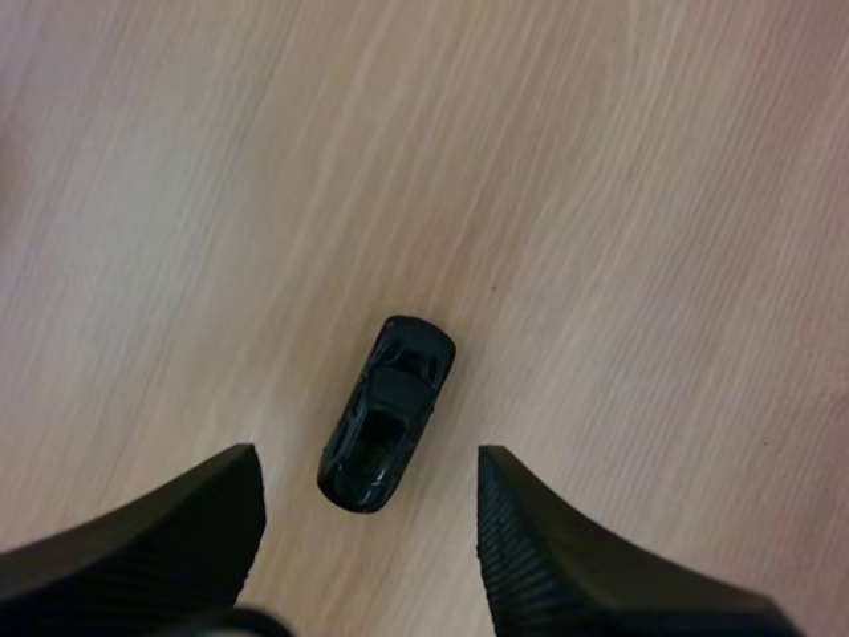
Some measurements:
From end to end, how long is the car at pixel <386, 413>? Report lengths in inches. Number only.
2.9
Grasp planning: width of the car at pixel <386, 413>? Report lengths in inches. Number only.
1.2
